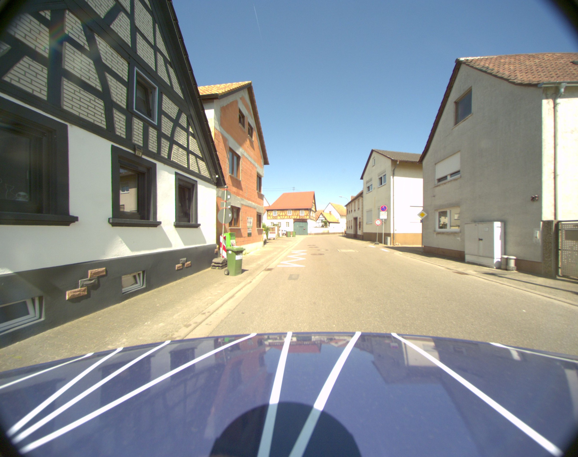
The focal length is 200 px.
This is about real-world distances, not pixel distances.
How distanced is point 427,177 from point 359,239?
15.7m

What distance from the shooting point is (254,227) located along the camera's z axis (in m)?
14.2

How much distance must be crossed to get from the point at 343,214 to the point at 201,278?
56779 mm

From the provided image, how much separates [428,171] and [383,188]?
788cm

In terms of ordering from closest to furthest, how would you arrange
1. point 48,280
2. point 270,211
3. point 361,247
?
point 48,280 < point 361,247 < point 270,211

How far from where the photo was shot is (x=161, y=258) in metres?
5.19

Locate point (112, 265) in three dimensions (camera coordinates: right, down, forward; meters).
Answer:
(-3.48, 0.69, 3.98)

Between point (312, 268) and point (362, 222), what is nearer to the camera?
point (312, 268)

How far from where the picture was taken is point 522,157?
271 inches

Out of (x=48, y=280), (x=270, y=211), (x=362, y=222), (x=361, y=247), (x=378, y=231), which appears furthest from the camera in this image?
(x=270, y=211)

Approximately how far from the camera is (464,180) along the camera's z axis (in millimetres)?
9503

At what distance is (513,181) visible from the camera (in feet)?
23.5

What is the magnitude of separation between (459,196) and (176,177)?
39.8 feet

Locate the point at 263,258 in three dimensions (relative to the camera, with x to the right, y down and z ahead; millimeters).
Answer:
(-1433, 1520, 10999)

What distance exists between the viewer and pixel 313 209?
52065 millimetres

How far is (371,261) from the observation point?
1013cm

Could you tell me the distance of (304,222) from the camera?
4926cm

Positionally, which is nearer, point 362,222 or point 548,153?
point 548,153

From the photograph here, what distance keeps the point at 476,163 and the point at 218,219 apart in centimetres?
1164

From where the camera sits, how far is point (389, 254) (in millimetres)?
12959

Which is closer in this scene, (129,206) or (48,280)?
(48,280)

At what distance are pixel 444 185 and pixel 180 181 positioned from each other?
12649 mm

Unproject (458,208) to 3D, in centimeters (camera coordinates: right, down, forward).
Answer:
(824, -110, 996)
